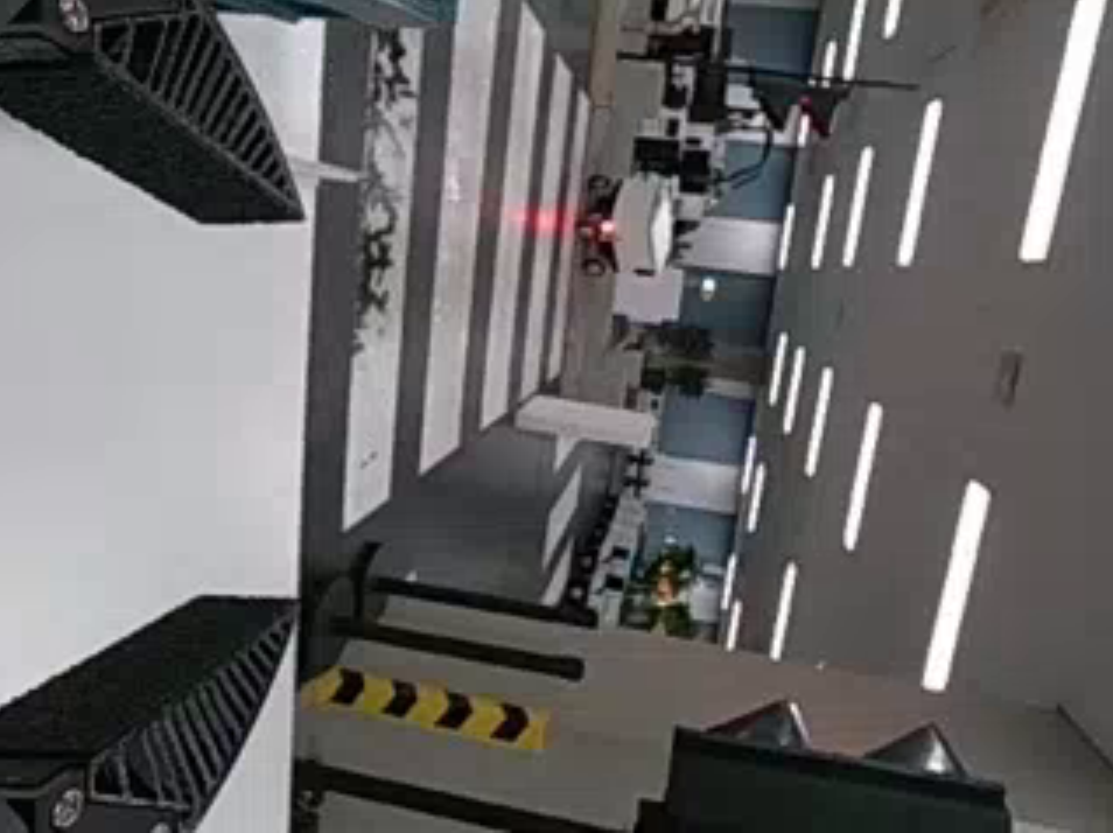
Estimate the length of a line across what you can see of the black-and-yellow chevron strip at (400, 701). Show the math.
Real size ~ 79.4 cm
Opposite edges: (311, 683), (544, 731)
Apparent size = sqrt((544 - 311)**2 + (731 - 683)**2) = 238 px
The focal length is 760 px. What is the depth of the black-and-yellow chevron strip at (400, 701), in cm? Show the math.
Distance from the camera = focal length * real size / apparent size = 760 * 79.4 / 238 = 253.5 cm
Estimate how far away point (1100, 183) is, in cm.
320.9
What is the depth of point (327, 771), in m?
1.708
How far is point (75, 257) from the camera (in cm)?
40.7
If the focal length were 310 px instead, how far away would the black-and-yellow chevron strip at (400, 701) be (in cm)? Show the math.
Distance from the camera = focal length * real size / apparent size = 310 * 79.4 / 238 = 103.4 cm
